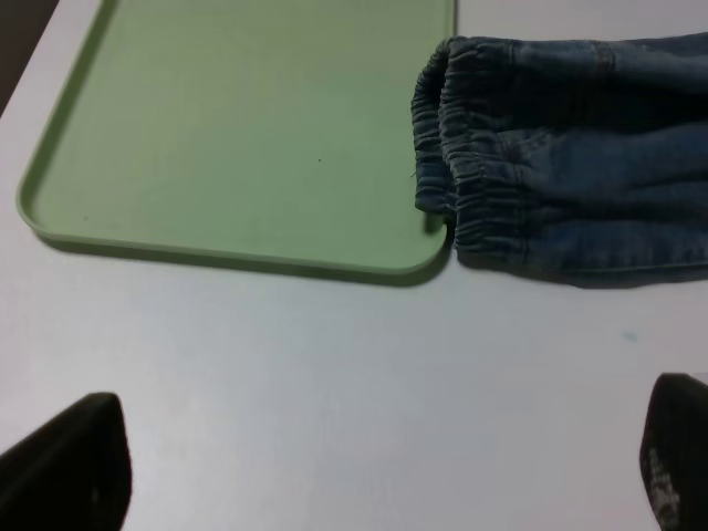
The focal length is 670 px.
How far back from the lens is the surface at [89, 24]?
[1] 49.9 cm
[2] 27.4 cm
1
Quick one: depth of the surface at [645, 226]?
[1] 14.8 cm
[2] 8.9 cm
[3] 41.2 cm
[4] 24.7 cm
3
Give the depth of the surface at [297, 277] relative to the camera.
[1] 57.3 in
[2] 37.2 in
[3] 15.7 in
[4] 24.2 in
3
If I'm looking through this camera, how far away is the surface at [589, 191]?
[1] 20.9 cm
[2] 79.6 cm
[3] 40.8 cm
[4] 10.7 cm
3
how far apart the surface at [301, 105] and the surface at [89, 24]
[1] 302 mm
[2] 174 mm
2
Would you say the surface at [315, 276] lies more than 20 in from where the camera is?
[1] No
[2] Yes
1
